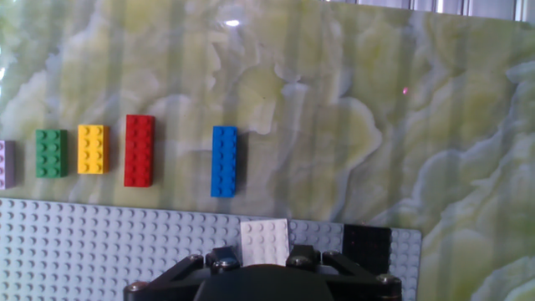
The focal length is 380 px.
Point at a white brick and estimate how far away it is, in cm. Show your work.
Location: (265, 242)
Edges: (240, 243), (288, 241)
Span in pixels = √((288 − 240)² + (243 − 241)²) = 48 px
Physical span ≈ 3.1 cm
Depth = focal length × physical span / span in pixels = 380 × 3.1 / 48 = 24.5 cm
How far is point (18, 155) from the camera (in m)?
0.25
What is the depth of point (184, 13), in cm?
25.8
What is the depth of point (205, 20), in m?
0.26
